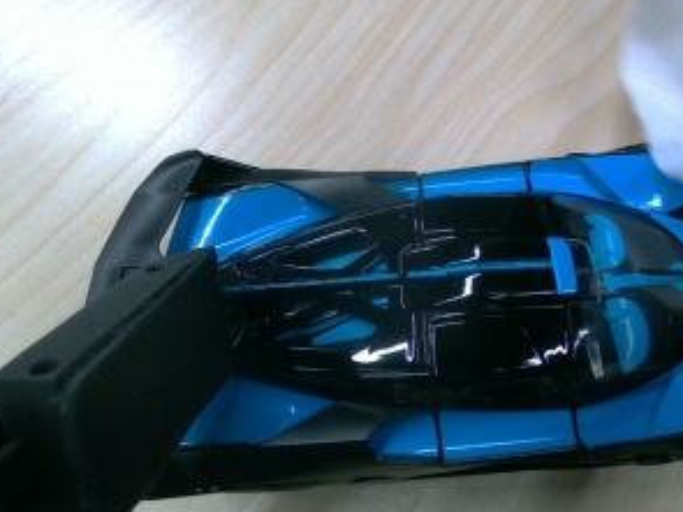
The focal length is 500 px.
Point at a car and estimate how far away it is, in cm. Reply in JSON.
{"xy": [471, 309], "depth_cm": 8.3}
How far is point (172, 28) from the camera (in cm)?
18.1
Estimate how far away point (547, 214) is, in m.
0.091
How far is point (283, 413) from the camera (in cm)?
8.1
